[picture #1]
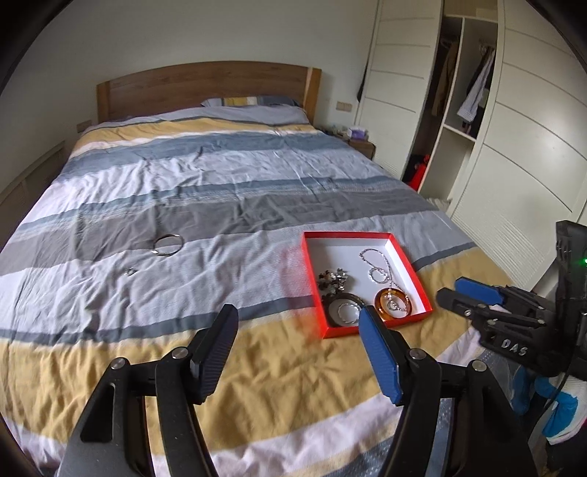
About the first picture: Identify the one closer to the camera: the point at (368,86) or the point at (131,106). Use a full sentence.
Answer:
Weighing the point at (368,86) against the point at (131,106) for camera distance, the nearer is the point at (131,106).
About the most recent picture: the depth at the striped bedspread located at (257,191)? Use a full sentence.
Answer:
Along the camera's viewing axis, the striped bedspread located at (257,191) is 628 millimeters out.
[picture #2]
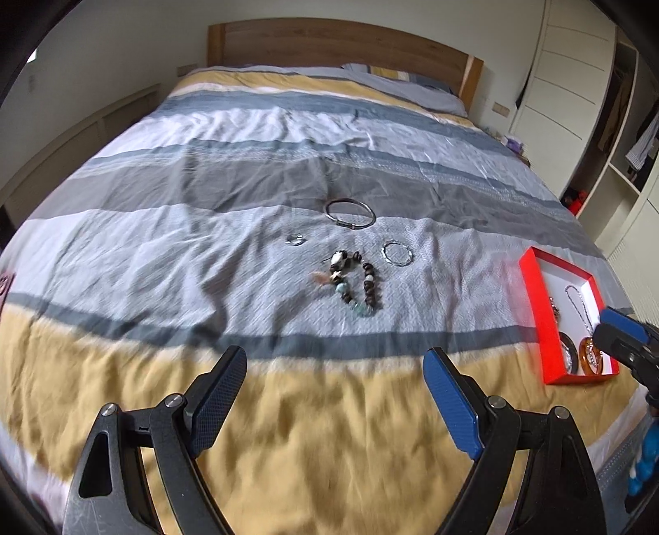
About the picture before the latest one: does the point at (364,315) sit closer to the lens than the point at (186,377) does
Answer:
Nope
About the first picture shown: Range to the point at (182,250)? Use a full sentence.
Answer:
Along the camera's viewing axis, the point at (182,250) is 408 millimeters out.
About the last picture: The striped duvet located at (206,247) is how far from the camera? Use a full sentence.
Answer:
The photo places the striped duvet located at (206,247) at a depth of 262 millimeters.
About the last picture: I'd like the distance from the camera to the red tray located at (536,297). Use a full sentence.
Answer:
From the lens, the red tray located at (536,297) is about 273 millimeters away.
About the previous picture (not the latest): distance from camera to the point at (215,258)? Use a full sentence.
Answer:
Looking through the camera, the point at (215,258) is about 403 millimeters away.
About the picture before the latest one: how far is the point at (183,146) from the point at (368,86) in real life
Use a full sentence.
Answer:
The vector from the point at (368,86) to the point at (183,146) has a length of 1776 millimeters.
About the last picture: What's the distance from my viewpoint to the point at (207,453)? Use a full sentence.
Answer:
The point at (207,453) has a depth from the camera of 139 millimeters.
